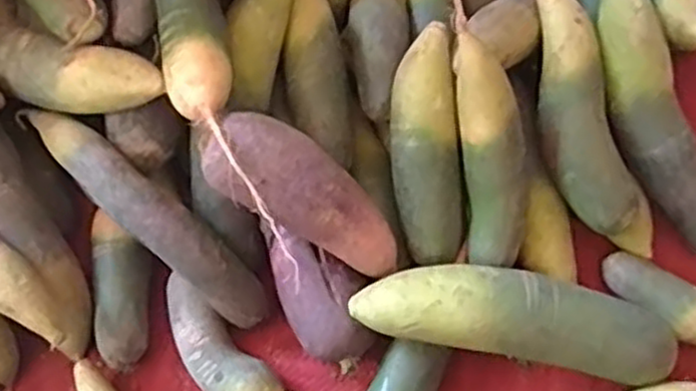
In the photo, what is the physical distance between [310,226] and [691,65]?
18.19 inches

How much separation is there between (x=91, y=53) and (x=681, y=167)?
0.520 metres

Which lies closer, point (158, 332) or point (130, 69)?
point (130, 69)

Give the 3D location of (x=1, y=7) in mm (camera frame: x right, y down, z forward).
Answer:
(-321, -174, 713)

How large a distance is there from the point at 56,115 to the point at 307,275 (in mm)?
261

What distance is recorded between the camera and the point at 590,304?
0.644 m

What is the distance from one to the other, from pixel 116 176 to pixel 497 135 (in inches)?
12.48

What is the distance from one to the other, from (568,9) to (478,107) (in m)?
0.130

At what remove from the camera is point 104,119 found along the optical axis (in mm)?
673

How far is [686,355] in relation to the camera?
27.87 inches

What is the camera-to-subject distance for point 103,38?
0.661 meters

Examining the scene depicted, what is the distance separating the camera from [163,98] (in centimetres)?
65.0

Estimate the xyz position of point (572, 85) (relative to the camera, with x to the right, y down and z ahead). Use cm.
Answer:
(19.2, -9.4, 65.9)

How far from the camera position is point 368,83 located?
0.699 meters

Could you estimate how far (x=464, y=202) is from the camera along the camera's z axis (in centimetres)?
66.0

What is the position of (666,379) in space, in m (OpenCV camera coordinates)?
(0.279, 0.162, 0.673)

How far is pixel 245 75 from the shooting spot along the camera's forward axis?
668 mm

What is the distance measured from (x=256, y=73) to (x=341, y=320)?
226 millimetres

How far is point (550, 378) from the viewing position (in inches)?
27.67

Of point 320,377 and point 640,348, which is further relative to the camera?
point 320,377
